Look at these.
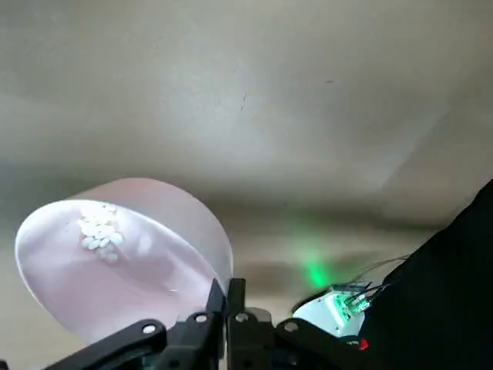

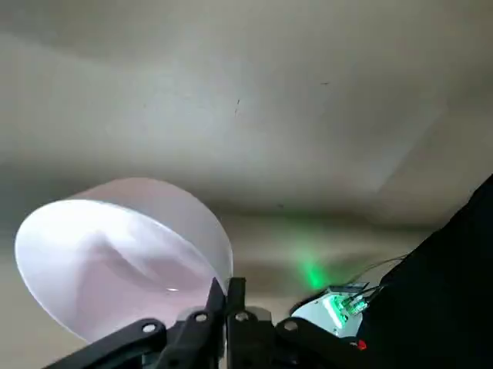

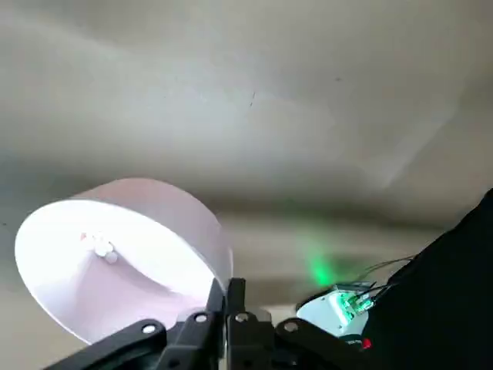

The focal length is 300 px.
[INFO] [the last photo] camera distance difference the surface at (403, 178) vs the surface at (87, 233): 35.1 cm
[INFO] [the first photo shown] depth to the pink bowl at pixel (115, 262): 19.1 cm
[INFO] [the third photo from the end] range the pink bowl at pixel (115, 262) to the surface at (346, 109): 32.5 cm
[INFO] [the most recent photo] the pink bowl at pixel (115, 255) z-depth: 19.4 cm
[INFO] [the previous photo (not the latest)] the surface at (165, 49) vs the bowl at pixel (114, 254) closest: the bowl at pixel (114, 254)
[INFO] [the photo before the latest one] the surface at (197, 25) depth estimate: 26.5 cm
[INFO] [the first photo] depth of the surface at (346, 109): 38.6 cm
